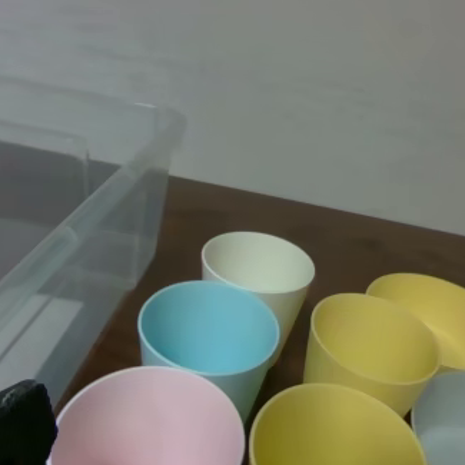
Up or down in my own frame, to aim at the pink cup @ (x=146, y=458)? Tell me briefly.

In the picture, down.

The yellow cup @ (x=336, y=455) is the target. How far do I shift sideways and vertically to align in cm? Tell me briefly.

Correction is 3.5 cm to the right and 12.3 cm down.

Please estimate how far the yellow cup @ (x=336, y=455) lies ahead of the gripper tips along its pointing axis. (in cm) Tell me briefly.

I'd say 10.4 cm.

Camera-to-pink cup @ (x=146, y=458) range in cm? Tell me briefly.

Close to 23.9 cm.

